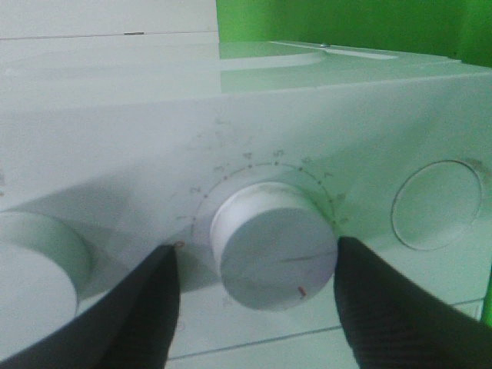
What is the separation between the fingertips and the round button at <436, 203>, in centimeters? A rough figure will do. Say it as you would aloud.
seven centimetres

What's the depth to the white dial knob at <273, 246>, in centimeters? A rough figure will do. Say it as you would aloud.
eleven centimetres

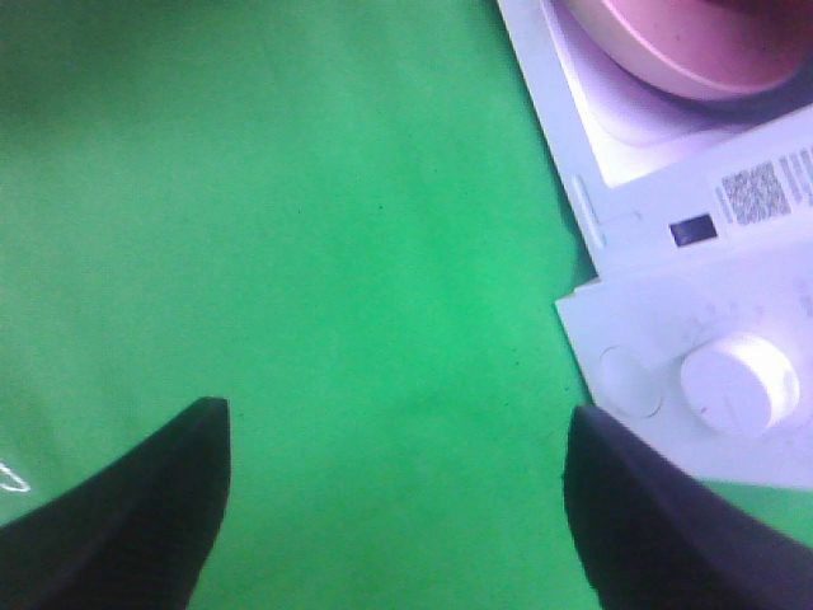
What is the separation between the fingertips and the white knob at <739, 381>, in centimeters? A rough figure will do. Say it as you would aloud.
sixteen centimetres

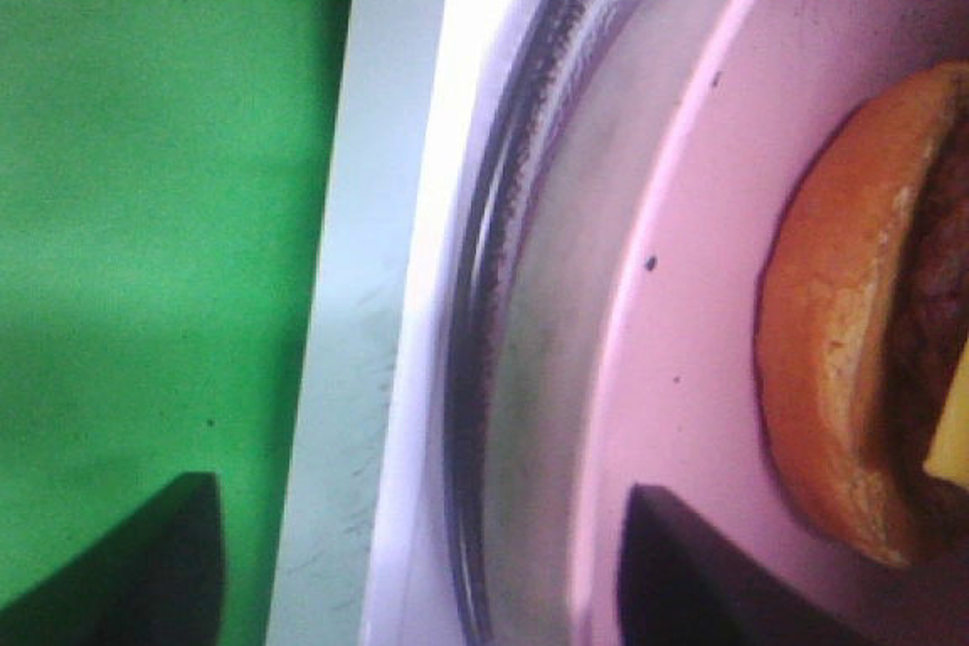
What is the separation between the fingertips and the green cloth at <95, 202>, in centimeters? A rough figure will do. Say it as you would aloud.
eight centimetres

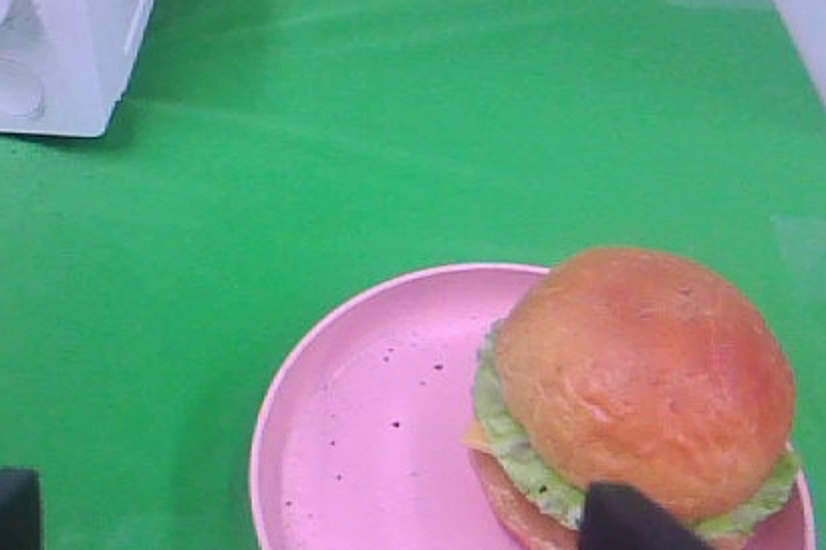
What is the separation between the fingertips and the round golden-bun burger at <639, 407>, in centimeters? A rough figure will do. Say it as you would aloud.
twenty-three centimetres

